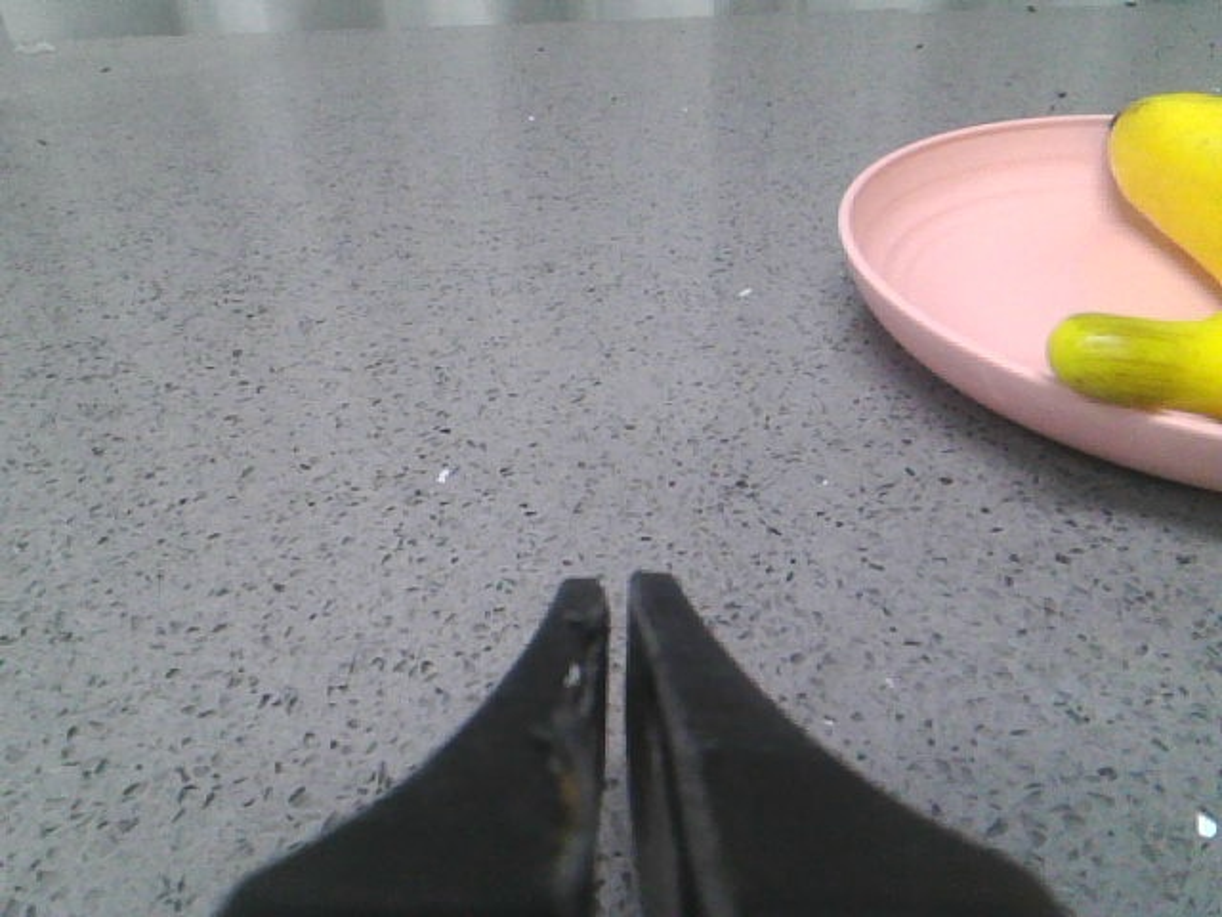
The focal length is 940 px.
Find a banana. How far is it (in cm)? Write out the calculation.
Pixel: (1146, 352)
Edge pixels: (1135, 318), (1135, 407)
Size in pixels = 407 - 318 = 89 px
Physical size ≈ 1.8 cm
Distance from the camera = focal length · physical size / size in pixels = 940 · 1.8 / 89 = 19.0 cm
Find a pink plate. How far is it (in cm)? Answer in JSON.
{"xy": [955, 251], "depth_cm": 29.5}
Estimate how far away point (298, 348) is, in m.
0.268
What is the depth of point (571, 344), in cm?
26.7
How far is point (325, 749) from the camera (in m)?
0.157
